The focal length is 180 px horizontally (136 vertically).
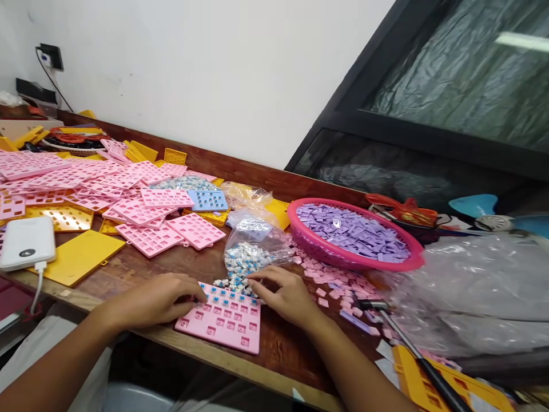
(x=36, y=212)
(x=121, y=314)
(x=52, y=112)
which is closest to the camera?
(x=121, y=314)

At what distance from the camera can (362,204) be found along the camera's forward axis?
889 mm

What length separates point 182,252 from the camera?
15.49 inches

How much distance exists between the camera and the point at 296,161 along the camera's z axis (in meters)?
0.786

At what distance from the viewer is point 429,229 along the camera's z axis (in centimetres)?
74.6

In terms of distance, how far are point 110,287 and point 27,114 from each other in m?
0.989

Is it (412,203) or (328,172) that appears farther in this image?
(328,172)

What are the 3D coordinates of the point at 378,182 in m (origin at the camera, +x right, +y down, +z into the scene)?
(0.414, -0.130, 0.960)

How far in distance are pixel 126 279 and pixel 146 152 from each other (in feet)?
2.365

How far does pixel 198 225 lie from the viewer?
465 millimetres

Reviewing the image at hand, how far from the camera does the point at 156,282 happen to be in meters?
0.222

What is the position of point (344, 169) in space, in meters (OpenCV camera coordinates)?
(0.282, -0.214, 0.945)

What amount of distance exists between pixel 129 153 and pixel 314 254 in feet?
2.567

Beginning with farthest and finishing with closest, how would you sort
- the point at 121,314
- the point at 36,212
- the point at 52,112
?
the point at 52,112 > the point at 36,212 > the point at 121,314

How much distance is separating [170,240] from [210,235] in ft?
0.352

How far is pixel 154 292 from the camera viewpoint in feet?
0.676

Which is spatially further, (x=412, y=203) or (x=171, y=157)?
(x=412, y=203)

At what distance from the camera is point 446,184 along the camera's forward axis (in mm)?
974

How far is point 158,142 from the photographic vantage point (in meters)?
0.676

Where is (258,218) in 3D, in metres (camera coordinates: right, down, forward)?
(-0.040, 0.038, 0.445)

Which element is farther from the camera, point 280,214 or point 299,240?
point 280,214

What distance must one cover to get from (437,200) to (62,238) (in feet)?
4.382

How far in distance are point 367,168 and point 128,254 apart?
0.971m
